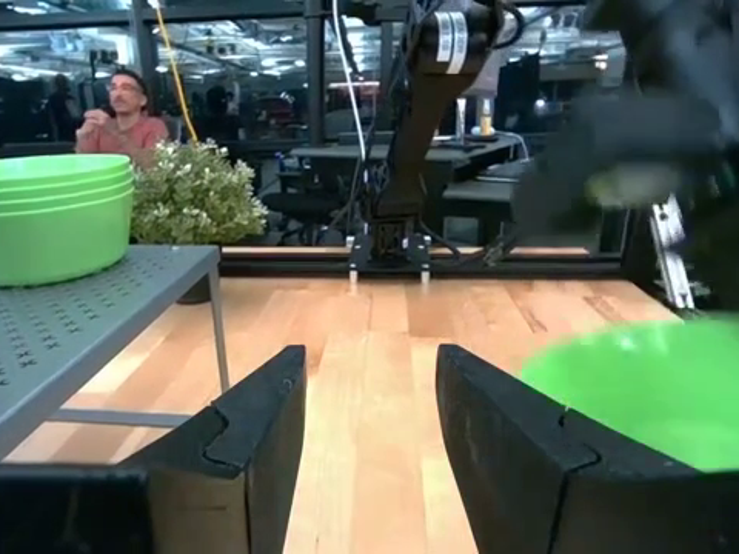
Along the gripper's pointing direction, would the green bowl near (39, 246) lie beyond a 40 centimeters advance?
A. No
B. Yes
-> A. No
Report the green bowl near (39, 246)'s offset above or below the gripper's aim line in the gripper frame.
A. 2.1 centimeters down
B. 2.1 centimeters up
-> A. 2.1 centimeters down
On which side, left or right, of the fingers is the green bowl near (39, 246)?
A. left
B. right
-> A. left
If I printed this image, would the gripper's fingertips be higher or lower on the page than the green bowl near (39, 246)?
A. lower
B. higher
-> A. lower
